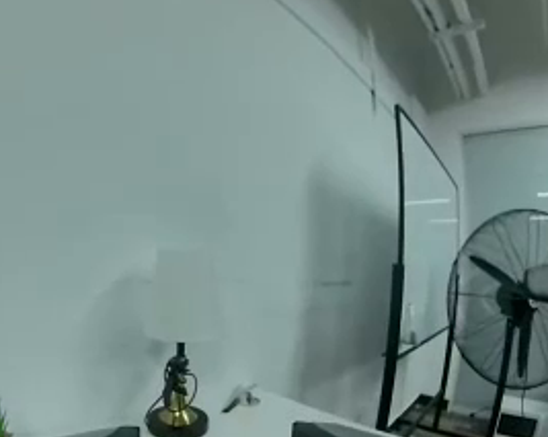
[INFO] depth of the point at (308,25): 1.33 m
[INFO] the point at (475,140) distance to camera: 2.59 m
[INFO] Euclidean the point at (144,249)–the point at (475,140): 2.95 m
[INFO] the point at (251,3) to the point at (308,25) dist: 0.38 m
[INFO] farther target (the point at (251,3), the point at (487,191)): the point at (487,191)
[INFO] the point at (144,249) distance to camera: 0.65 m
